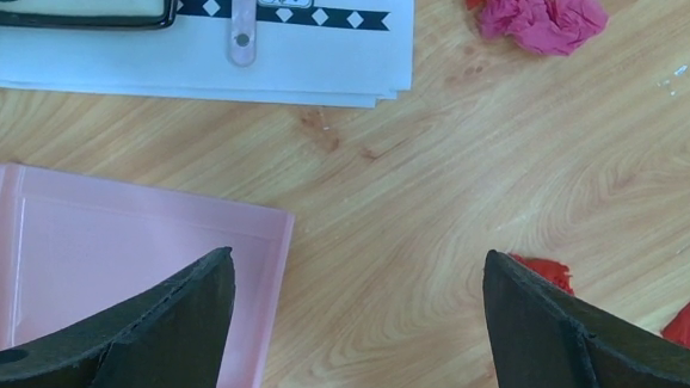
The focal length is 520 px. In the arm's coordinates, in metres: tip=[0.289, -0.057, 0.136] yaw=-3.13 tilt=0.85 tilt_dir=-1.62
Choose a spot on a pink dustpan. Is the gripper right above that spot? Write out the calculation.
Pink dustpan: pixel (87, 238)
Spot straight below the gripper: (340, 222)
Offset right in the image ≈ -0.129 m
Offset up in the image ≈ -0.009 m
Image right, in the arm's axes = (cos(yaw), sin(yaw)) = (cos(-3.13), sin(-3.13)) = (-1.000, -0.012)
Image up, in the arm's axes = (-sin(yaw), cos(yaw)) = (0.012, -1.000)
Move = offset right × image right + offset up × image up = -0.129 × (-1.000, -0.012) + (-0.009) × (0.012, -1.000) = (0.129, 0.011) m
Target = tip + move = (0.289, -0.057) + (0.129, 0.011) = (0.418, -0.046) m
Distance to move = √(0.129² + 0.011²) = 0.129 m
Lined up (within 0.02 m)? 0.129 ≥ 0.02, so no
